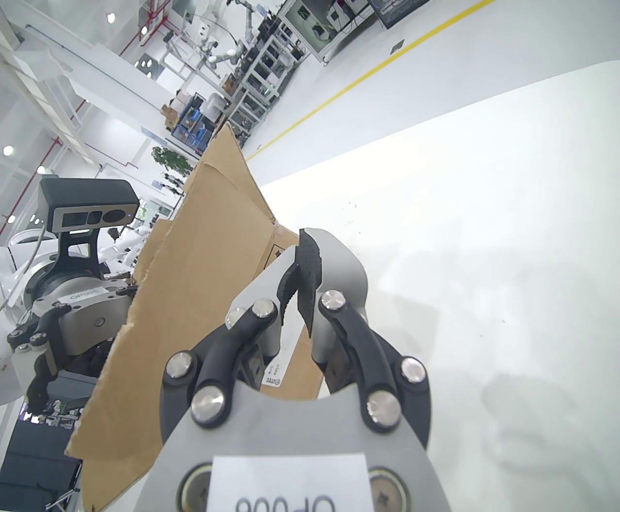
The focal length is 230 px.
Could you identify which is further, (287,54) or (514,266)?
(287,54)

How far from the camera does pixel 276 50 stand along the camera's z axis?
14.822 feet

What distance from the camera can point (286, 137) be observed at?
10.275 ft

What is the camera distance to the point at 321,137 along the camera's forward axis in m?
2.240

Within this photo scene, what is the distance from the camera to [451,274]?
0.252 m

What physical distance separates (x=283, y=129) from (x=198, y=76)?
10.824 ft

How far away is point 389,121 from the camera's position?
4.919ft

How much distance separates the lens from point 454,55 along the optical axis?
1.287 m

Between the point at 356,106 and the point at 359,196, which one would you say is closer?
the point at 359,196

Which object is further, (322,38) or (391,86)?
(322,38)

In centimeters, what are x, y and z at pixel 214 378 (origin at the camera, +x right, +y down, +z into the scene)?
(-2.3, 3.5, 6.1)

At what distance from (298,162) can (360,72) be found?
107.4 cm

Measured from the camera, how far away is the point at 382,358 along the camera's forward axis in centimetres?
6.8

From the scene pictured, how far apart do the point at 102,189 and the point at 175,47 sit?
6532 millimetres

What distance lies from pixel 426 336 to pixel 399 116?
1.596 metres

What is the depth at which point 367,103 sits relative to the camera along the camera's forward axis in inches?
72.73

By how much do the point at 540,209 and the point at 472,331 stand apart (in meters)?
0.136

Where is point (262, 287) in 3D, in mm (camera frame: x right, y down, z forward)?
(-17, 17, 100)

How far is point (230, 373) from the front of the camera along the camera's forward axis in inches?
2.50

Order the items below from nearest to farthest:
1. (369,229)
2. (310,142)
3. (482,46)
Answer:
(369,229) < (482,46) < (310,142)

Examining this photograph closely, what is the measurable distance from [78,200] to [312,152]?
2.261m

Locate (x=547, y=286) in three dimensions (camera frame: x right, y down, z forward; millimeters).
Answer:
(210, 34, 181)

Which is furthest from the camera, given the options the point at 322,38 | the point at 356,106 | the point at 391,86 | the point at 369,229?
the point at 322,38
